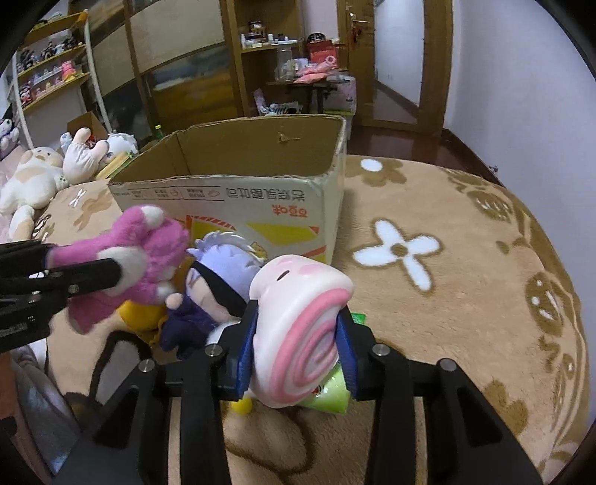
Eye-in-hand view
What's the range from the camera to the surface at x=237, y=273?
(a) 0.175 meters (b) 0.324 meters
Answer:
a
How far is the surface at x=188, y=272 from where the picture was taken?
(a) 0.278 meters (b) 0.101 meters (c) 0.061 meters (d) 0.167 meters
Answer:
d
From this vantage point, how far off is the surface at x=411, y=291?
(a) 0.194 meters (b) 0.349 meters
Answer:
a
